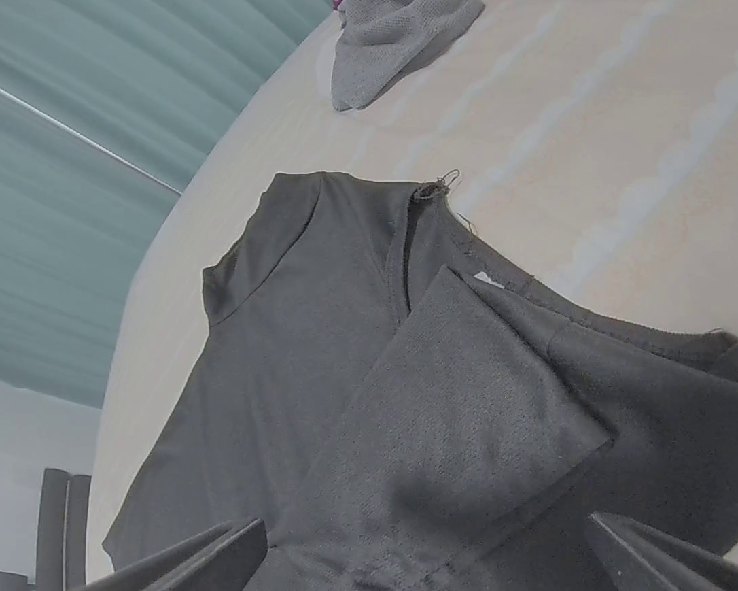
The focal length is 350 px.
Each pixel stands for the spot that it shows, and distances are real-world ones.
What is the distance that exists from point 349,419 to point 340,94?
13.29 inches

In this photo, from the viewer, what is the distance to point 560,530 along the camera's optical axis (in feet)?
0.268

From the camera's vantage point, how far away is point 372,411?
0.155 metres

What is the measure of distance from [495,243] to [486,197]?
32 millimetres

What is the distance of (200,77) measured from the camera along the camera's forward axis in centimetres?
128.7

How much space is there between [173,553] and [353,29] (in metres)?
0.412

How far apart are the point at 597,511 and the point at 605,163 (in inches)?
5.79

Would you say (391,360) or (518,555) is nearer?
(518,555)

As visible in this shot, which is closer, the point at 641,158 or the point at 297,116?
the point at 641,158

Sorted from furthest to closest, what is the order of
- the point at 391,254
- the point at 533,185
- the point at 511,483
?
the point at 391,254 → the point at 533,185 → the point at 511,483

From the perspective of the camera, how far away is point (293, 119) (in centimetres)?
51.3

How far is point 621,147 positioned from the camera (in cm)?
13.7

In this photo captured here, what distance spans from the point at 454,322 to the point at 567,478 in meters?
0.076

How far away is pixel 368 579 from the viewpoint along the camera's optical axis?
0.113 meters

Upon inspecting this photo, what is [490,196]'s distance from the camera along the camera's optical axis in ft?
0.581

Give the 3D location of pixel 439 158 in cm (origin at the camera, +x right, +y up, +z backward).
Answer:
(4.4, 8.9, -22.2)

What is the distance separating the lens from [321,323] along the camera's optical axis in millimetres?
227

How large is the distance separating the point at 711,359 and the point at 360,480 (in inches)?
5.53

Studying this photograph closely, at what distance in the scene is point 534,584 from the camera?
7.8 centimetres

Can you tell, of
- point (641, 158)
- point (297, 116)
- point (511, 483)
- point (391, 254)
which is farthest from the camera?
point (297, 116)

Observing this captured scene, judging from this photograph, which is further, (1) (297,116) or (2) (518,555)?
(1) (297,116)

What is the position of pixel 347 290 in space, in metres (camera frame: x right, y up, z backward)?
(-0.013, 0.004, -0.223)

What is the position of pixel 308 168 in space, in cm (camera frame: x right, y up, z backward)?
(-6.4, 13.3, -36.6)
